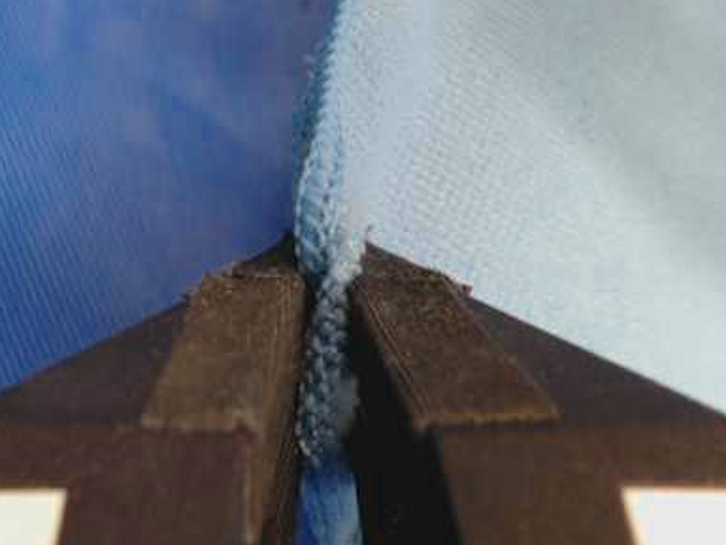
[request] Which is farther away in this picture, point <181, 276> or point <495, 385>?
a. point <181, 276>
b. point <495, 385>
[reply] a
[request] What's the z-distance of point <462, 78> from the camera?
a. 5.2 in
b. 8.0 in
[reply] b
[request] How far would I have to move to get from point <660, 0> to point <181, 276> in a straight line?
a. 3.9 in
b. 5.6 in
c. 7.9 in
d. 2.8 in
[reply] a
